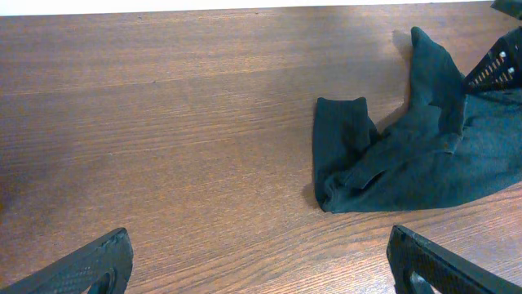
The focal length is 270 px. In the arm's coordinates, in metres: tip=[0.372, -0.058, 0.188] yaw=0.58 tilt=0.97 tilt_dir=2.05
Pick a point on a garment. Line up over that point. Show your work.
Garment: at (441, 159)
Going straight down, the gripper lands at: (232, 275)
Gap right in the image ≈ 0.273 m
Gap up in the image ≈ 0.144 m
Image right, in the arm's axes = (cos(yaw), sin(yaw)) = (cos(0.58), sin(0.58)) = (0.836, 0.548)
Image up, in the arm's axes = (-sin(yaw), cos(yaw)) = (-0.548, 0.836)
Move = gap right × image right + gap up × image up = 0.273 × (0.836, 0.548) + 0.144 × (-0.548, 0.836) = (0.149, 0.270) m
New position = tip + move = (0.372, -0.058) + (0.149, 0.270) = (0.521, 0.212) m
Length of the move = √(0.149² + 0.270²) = 0.308 m
Lined up before the move (within 0.02 m)? 0.308 ≥ 0.02, so no
